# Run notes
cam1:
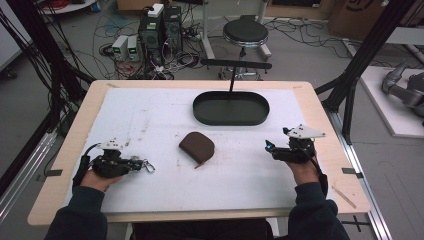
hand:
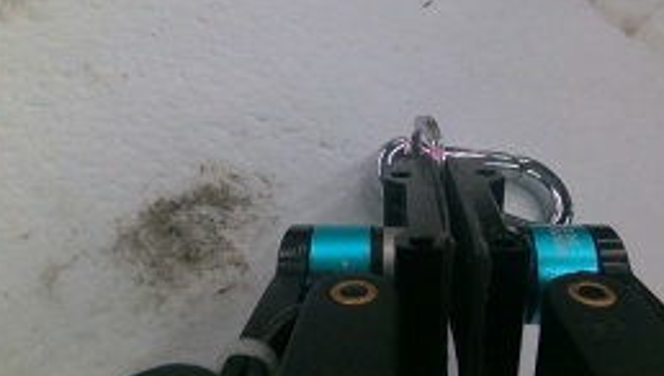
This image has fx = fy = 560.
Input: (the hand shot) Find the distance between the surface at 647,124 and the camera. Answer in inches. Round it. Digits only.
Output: 6
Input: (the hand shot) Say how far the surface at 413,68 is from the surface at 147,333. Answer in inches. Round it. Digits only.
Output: 4
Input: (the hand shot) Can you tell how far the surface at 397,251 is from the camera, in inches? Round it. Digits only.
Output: 3
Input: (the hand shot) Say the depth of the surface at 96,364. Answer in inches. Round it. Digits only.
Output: 4
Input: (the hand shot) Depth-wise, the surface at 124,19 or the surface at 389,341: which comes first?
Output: surface at 389,341
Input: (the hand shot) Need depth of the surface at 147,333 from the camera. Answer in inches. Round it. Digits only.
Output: 4
